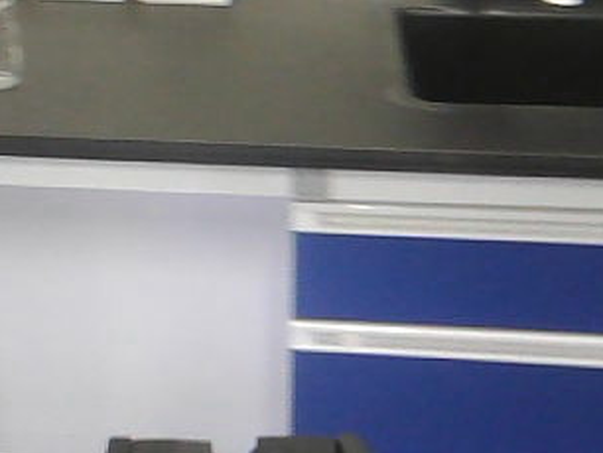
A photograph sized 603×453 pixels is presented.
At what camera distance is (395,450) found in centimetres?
110.3

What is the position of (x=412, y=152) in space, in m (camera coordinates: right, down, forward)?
(0.106, -0.071, 0.943)

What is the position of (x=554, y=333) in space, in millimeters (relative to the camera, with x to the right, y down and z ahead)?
(262, 113, 1035)

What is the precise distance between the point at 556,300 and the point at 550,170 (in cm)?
15.1

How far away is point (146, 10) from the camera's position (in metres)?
1.374

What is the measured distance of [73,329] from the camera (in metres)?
1.445

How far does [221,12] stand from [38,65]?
1.071ft

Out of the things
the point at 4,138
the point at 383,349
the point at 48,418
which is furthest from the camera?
the point at 48,418

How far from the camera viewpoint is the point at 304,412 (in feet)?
3.572

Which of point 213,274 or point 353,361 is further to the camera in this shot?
point 213,274

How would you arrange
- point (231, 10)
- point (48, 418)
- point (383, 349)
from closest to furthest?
point (383, 349), point (231, 10), point (48, 418)

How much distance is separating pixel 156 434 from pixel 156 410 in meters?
0.047

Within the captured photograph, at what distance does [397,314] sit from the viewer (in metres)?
1.033

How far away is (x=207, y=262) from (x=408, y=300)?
17.03 inches

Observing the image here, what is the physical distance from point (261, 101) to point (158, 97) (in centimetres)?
11.2

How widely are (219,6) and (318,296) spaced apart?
0.560 m

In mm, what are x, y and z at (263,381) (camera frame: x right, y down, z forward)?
(-58, 235, 1467)

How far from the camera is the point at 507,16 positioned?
1.406 metres

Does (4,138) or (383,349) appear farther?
(383,349)

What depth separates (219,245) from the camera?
4.487ft

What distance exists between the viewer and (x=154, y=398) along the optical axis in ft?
4.894

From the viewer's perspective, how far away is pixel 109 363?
146.9cm

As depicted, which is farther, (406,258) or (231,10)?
(231,10)
